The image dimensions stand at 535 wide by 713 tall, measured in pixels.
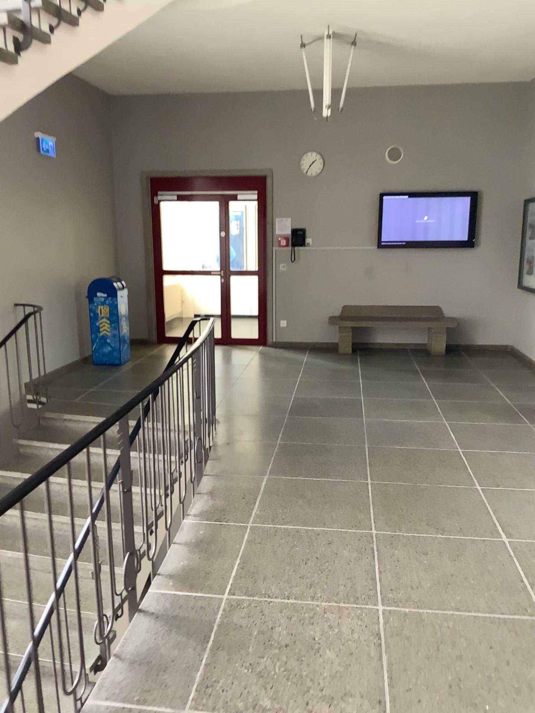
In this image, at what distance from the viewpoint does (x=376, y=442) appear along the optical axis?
4559 millimetres

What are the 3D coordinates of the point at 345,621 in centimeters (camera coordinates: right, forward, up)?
(33, 249, -114)

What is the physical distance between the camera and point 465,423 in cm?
498

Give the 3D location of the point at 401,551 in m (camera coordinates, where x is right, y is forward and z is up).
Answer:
(0.69, 3.03, -1.03)

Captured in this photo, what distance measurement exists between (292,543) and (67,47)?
2962 millimetres

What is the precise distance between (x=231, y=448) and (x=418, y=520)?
159 centimetres

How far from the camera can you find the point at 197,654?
7.56 ft

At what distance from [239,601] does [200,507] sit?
37.4 inches

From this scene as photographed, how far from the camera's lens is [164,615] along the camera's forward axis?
254 cm

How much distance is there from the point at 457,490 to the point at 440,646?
4.94ft

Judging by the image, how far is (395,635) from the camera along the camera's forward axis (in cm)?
240

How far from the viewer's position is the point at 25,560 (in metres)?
2.69

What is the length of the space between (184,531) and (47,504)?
0.96 metres

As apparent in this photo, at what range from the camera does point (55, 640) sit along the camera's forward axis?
2.30m

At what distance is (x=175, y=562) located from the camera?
2.95 metres

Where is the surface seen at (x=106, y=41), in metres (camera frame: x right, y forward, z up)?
(-0.95, 3.54, 1.82)

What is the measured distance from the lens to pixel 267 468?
4090 millimetres
